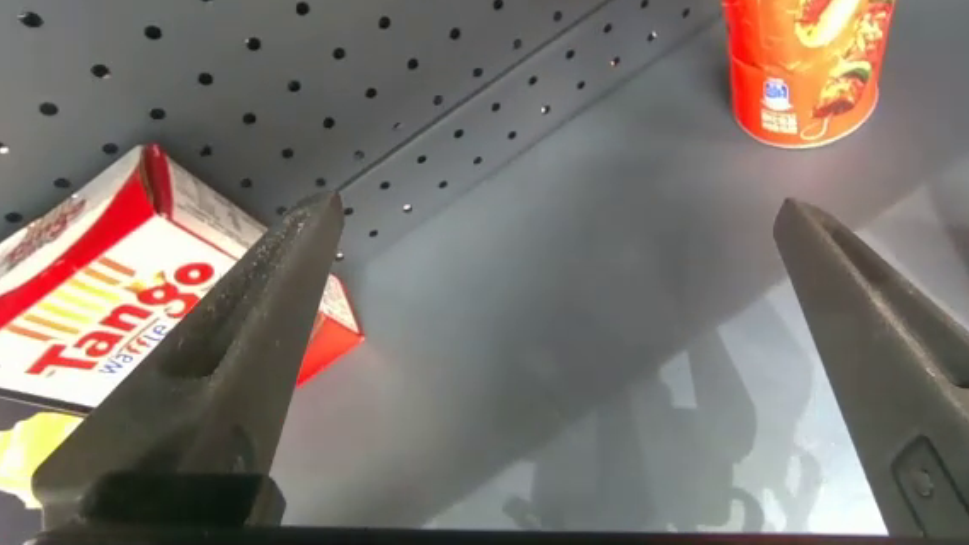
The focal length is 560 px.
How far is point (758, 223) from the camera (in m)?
0.264
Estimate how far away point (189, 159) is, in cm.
24.6
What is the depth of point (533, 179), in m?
0.324
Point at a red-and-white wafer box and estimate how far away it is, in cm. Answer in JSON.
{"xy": [108, 300], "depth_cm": 21.1}
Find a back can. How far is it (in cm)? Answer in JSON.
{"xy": [806, 34], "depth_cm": 21.6}
